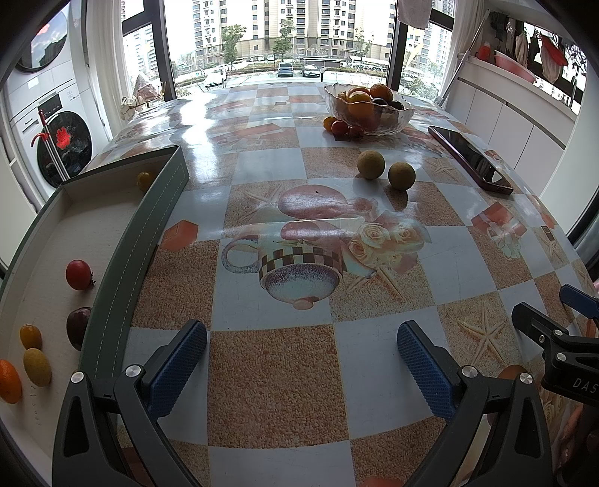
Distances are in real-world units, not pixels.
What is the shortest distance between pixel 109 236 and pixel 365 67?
262.8 centimetres

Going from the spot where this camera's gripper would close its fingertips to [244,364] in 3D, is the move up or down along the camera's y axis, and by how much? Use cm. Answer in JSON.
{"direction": "down", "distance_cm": 1.8}

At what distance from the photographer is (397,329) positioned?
11.2 cm

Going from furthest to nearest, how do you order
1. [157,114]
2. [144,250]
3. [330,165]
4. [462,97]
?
[462,97]
[157,114]
[330,165]
[144,250]

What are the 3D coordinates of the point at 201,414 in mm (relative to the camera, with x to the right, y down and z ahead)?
(-47, 74, 83)

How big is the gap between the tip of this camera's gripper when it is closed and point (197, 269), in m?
0.070

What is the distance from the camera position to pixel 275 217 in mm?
160

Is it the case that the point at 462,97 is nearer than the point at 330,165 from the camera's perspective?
No

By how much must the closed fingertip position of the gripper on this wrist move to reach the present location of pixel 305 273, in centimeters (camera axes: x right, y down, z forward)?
(0.2, -2.5, 0.2)

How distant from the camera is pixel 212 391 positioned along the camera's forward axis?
0.091 meters

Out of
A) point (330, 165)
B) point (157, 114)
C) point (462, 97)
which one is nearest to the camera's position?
point (330, 165)

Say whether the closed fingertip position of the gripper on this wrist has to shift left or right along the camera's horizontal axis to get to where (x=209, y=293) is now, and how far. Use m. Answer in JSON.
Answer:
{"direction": "left", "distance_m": 0.052}

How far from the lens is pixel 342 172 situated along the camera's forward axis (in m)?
0.197

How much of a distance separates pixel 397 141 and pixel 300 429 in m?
0.307

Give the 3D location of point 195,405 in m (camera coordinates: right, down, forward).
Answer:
(-0.051, 0.071, 0.086)

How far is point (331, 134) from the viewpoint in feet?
0.824

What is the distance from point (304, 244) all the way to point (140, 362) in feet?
0.404

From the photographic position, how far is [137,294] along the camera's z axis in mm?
118

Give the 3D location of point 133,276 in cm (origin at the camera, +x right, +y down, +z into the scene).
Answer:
(-10.2, 1.2, 11.4)

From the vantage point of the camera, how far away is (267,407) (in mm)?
88

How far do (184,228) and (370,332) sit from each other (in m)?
0.142

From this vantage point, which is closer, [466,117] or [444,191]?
[444,191]

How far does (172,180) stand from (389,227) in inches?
6.83

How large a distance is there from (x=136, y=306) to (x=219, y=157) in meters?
0.169

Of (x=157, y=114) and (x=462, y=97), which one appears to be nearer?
(x=157, y=114)

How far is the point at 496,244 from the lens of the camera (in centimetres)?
15.1

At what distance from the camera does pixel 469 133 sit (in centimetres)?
32.1
